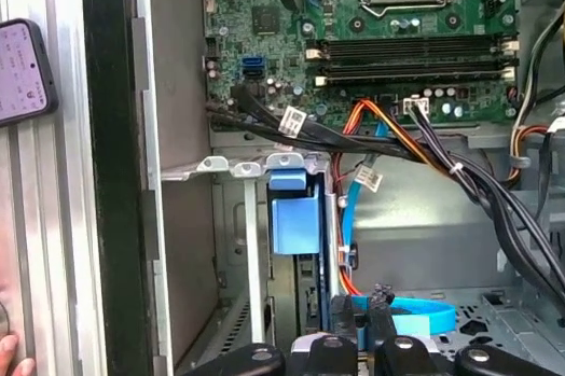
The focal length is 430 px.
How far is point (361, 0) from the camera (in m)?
0.33
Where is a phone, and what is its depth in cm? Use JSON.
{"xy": [16, 71], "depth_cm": 34.3}
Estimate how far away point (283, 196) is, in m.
0.20
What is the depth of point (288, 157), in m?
0.20
